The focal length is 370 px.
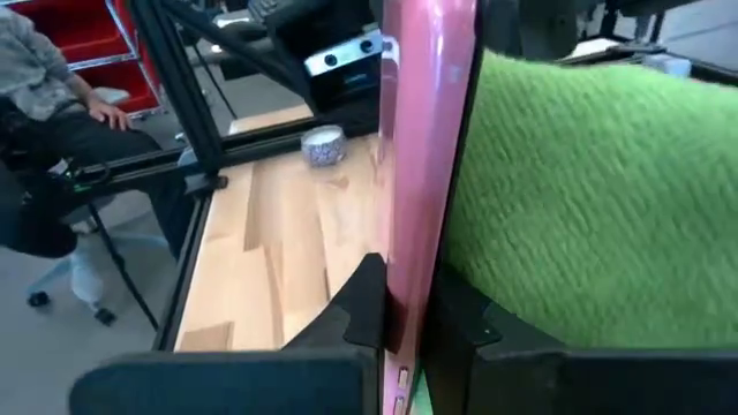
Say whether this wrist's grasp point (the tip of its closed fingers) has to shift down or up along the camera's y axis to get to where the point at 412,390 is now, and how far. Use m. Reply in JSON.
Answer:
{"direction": "down", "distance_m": 0.026}

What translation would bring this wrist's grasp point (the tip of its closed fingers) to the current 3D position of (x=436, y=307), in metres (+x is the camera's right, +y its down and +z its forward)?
(0.004, 0.001, -0.032)

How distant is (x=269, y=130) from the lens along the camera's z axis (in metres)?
0.626

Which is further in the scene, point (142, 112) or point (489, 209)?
point (142, 112)

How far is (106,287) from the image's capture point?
180.7 centimetres

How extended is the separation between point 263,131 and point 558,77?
588mm

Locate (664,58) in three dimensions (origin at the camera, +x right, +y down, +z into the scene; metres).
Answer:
(0.425, -0.217, 0.531)

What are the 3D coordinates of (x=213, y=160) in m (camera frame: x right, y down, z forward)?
(-0.229, -0.075, 0.565)

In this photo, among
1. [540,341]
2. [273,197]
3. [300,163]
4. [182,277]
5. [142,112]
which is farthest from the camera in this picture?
[142,112]

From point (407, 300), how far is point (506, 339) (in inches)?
0.89

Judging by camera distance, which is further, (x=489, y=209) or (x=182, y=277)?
(x=182, y=277)

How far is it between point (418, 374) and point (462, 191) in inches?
1.77

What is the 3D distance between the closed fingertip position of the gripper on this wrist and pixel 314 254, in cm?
28.9

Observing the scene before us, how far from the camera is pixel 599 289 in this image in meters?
0.087

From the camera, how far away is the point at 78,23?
249.8 centimetres

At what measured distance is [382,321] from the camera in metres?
0.070

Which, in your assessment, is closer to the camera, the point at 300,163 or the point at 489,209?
the point at 489,209

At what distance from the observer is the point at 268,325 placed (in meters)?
0.323

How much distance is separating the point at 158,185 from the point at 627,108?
0.609m

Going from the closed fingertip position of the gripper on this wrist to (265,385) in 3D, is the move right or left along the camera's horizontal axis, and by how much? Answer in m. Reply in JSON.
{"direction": "left", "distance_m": 0.020}

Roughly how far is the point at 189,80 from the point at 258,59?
0.098m

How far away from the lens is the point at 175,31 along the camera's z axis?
0.467 m

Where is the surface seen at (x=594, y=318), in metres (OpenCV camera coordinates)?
(0.053, 0.025, 0.087)

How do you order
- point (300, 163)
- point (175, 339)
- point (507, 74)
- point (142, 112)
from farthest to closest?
point (142, 112) > point (300, 163) > point (175, 339) > point (507, 74)

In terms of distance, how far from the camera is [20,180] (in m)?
0.524

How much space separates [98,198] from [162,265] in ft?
4.635

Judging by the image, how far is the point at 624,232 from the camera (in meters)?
0.086
